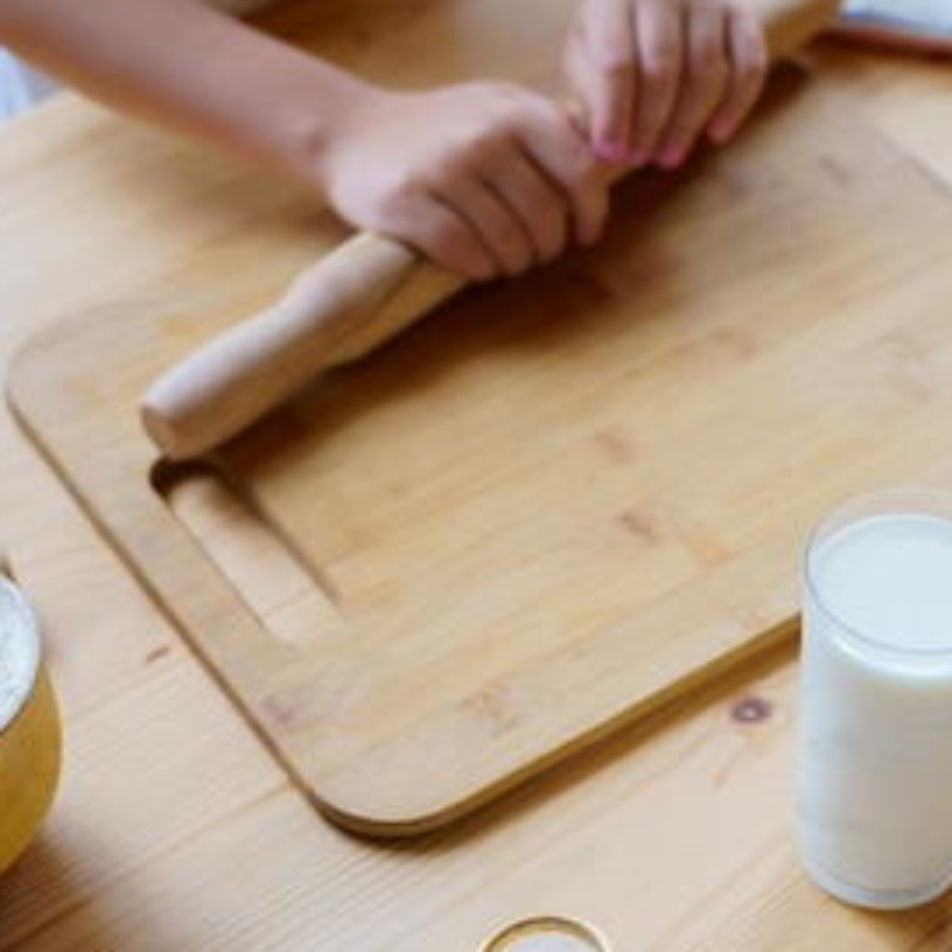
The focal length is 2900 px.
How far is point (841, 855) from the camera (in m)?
0.944
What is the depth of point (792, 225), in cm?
117.9
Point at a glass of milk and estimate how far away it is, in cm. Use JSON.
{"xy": [901, 687], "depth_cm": 88.4}
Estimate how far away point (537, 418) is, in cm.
110.2
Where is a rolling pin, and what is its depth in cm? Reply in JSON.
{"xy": [365, 295], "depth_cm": 111.2}
